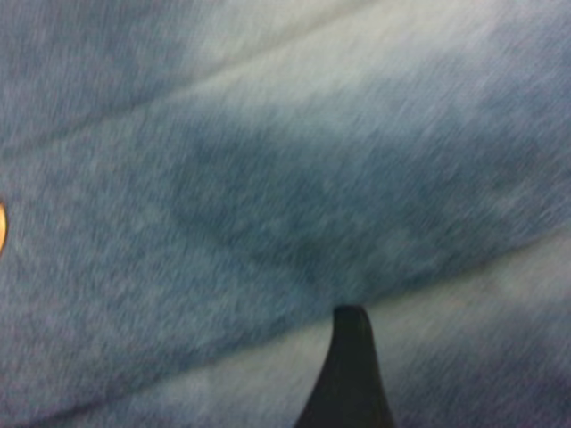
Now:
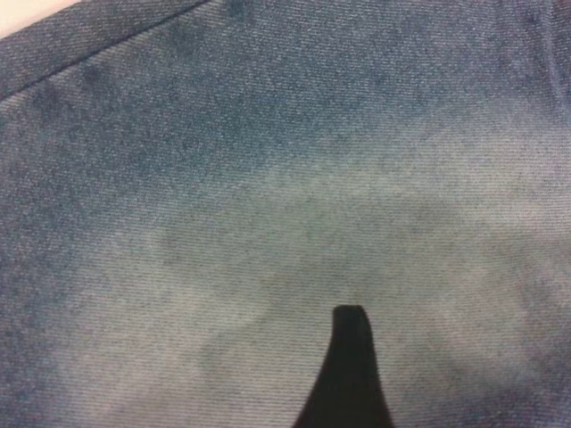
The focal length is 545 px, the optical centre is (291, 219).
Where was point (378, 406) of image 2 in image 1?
on the gripper
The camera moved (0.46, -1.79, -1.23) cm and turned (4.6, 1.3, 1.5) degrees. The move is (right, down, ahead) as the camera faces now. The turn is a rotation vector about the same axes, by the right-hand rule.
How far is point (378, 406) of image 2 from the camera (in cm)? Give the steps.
Same point in image 1: it moves with the camera, so can't triangulate
Estimated depth ~ 8.7 cm
